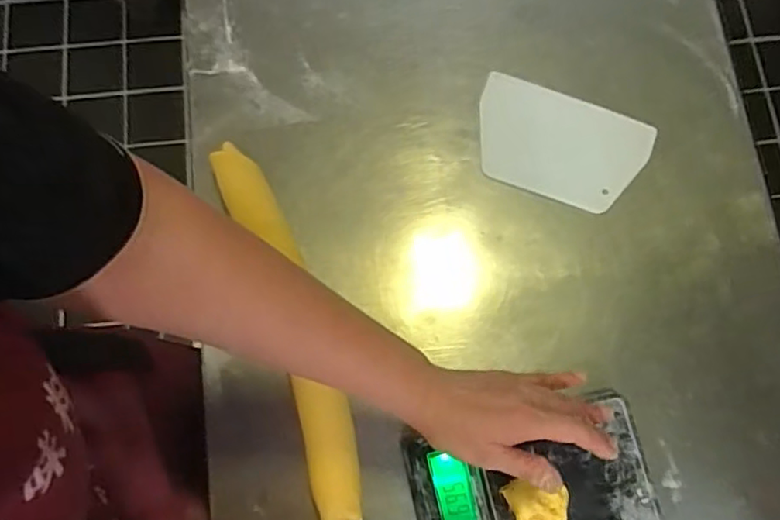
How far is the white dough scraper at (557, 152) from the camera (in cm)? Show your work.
Opposite edges: (478, 106), (647, 163)
Actual size: about 18.8 cm
Size in the image = sqrt((647 - 478)^2 + (163 - 106)^2) = 178 px
Focal length: about 600 px
Depth = focal length * actual size / size in the image = 600 * 18.8 / 178 = 63.4 cm
